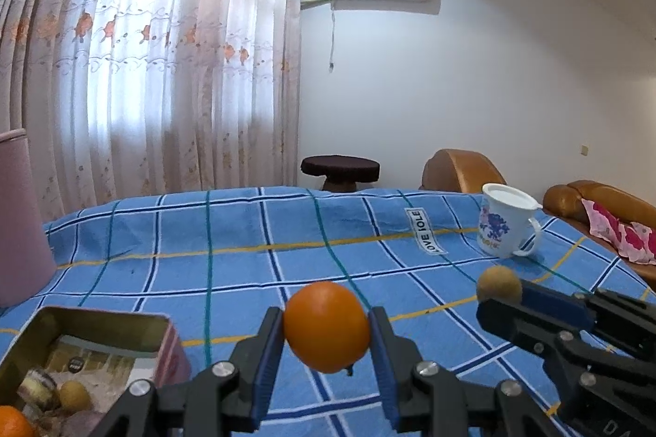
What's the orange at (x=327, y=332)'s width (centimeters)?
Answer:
3.8cm.
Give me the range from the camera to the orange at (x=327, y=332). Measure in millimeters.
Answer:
104mm.
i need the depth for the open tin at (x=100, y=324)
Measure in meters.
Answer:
0.173m.
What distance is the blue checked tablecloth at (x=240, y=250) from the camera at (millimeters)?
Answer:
360mm.
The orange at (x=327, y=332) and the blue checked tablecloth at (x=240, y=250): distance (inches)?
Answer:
11.0in.
